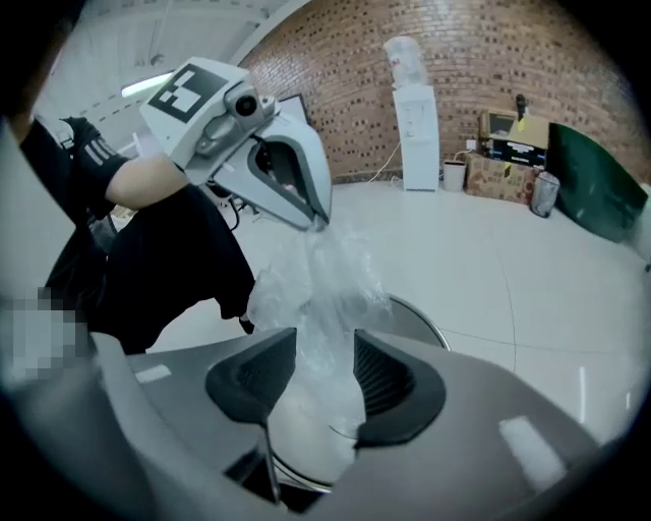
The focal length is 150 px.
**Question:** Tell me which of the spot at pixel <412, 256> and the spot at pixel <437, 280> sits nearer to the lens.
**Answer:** the spot at pixel <437, 280>

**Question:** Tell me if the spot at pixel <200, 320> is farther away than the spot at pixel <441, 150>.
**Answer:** no

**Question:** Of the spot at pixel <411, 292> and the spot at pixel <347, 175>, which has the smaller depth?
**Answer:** the spot at pixel <411, 292>

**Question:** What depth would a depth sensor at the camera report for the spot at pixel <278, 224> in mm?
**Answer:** ~1408 millimetres

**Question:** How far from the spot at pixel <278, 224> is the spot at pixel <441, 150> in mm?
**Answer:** ~1808 millimetres

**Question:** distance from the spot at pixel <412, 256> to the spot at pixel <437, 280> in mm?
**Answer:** ~162 millimetres

